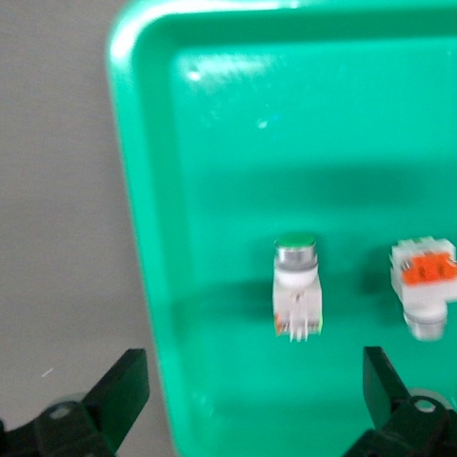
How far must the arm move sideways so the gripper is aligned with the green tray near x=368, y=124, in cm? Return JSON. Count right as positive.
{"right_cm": 6.5}
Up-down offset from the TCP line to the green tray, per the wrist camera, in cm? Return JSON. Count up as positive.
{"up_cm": 12.3}
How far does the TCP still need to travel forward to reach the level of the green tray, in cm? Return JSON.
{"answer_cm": 7.4}
